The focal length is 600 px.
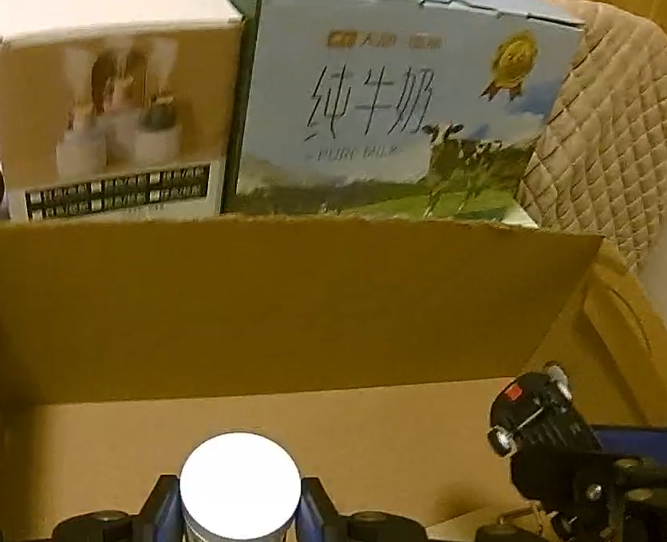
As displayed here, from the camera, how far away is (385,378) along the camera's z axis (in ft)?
1.169

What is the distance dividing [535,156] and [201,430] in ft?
1.552

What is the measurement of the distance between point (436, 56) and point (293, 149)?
11.1cm

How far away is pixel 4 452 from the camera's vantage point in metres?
0.263

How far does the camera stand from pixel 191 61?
289mm

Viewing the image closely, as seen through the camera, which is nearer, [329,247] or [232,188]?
[329,247]

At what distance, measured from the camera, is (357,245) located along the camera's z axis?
0.271 meters

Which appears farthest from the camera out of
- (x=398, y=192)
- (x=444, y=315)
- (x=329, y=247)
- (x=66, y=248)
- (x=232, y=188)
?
(x=398, y=192)

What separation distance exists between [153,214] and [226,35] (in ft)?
0.386

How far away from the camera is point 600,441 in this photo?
18.2 cm

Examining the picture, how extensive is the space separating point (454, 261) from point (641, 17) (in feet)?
1.727

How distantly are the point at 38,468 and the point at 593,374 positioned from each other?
1.009 ft

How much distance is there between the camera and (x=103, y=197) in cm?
31.8

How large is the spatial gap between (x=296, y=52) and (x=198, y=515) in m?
0.255

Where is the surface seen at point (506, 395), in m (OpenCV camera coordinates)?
(0.063, 0.043, 0.204)

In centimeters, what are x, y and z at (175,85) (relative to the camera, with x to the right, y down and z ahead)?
(-7.9, -9.9, 29.4)

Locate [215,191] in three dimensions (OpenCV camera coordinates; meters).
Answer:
(-0.071, -0.049, 0.357)

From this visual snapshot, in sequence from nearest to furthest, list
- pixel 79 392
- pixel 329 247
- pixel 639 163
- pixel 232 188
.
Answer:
pixel 329 247, pixel 79 392, pixel 232 188, pixel 639 163

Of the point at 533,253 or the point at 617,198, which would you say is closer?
the point at 533,253

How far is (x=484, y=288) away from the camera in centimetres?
31.5

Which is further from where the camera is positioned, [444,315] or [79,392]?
[444,315]

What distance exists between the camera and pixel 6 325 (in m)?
0.244

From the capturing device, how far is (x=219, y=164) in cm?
34.5
